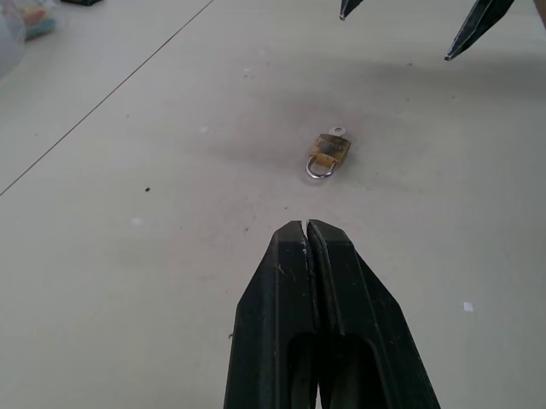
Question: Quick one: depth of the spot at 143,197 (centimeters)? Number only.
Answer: 21.2

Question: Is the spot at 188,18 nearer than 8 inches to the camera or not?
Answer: no

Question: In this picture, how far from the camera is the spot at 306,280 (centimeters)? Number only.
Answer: 6.8

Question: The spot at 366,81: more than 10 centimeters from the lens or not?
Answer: yes

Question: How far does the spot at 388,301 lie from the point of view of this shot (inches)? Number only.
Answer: 2.6

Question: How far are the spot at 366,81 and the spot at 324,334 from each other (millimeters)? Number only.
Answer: 277

